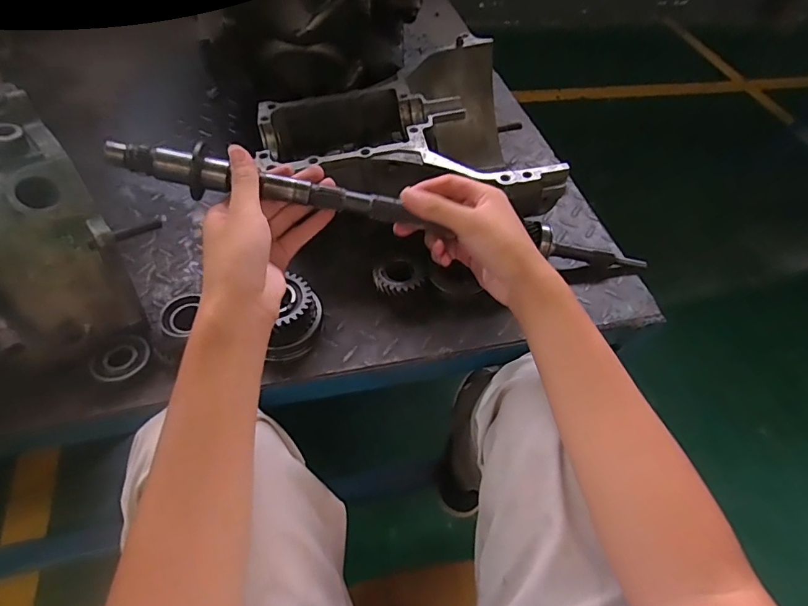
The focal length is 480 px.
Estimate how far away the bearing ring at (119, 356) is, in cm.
43.1
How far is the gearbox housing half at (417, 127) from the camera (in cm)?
55.8
